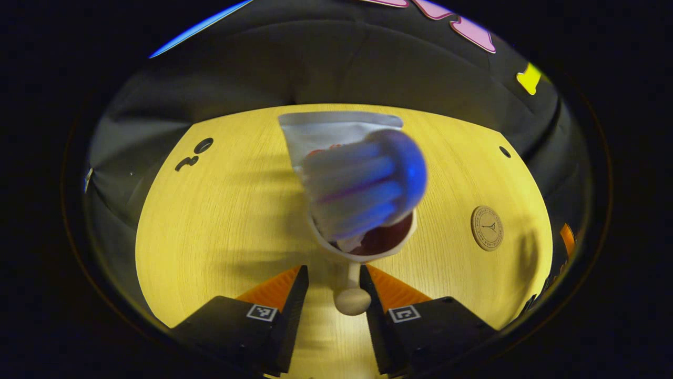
Question: Is point x=461, y=174 nearer to the camera than point x=462, y=136, or the other way round?
A: point x=462, y=136
B: point x=461, y=174
Answer: B

Question: Is point x=264, y=233 nearer to the point the photo was taken from than point x=210, y=115?
A: Yes
B: No
Answer: A

Question: Which is farther away in this picture, point x=345, y=300 or point x=478, y=160?
A: point x=478, y=160
B: point x=345, y=300
Answer: A

Question: In this photo, does point x=254, y=85 lie less than 20 cm from the point the shot was taken from?
A: No
B: Yes
Answer: A

Question: Say how far point x=462, y=136 is from point x=264, y=233.
A: 103 cm
B: 48 cm
C: 220 cm
Answer: B

